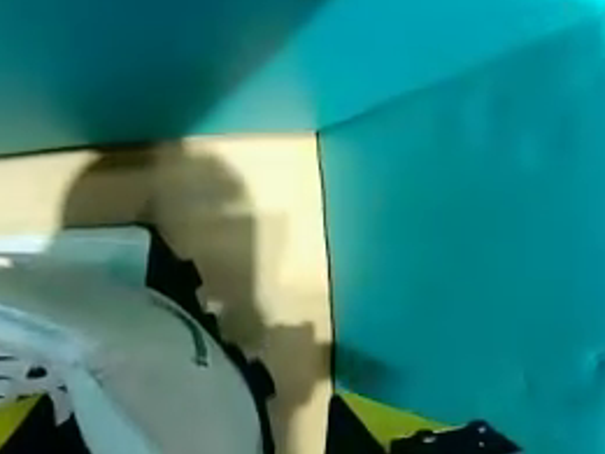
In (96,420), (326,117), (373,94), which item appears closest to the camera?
(96,420)

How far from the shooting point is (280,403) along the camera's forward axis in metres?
0.187

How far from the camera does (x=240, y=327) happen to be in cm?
18.0

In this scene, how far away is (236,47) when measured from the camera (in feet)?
0.267

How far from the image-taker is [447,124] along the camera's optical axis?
0.118 m

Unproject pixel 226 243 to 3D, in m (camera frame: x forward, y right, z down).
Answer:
(0.177, -0.027, 0.006)

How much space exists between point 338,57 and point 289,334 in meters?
0.121

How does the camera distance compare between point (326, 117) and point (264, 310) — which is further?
point (264, 310)

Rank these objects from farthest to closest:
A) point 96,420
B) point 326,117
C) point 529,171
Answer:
point 326,117
point 529,171
point 96,420

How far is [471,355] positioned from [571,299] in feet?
0.122

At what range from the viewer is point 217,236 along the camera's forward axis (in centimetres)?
17.6

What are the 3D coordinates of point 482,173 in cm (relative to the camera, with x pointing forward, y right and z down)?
(10.8, 4.2, -1.2)

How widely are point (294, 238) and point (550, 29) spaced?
126 mm

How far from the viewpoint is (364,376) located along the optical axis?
173mm

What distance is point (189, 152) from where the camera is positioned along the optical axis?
171mm

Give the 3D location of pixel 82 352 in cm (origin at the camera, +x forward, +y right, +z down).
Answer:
(7.4, -3.6, 2.1)

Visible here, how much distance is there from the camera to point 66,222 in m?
0.156

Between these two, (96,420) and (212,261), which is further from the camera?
(212,261)

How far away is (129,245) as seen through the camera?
0.151m

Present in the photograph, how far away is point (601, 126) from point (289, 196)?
0.126m

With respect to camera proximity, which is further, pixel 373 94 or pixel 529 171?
pixel 373 94

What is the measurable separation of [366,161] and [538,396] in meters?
0.091
